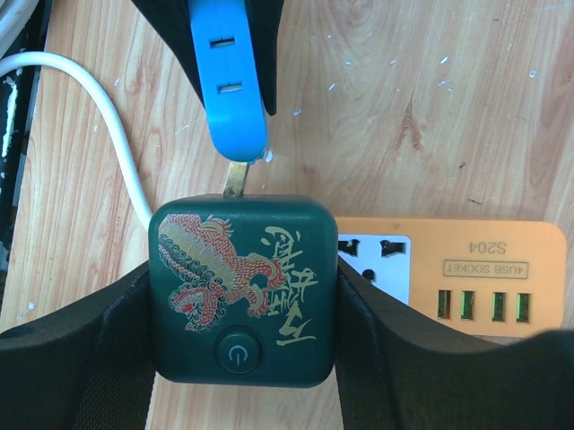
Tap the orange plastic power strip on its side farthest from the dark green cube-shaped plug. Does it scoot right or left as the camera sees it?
Left.
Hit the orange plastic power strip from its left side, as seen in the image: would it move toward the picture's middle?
No.
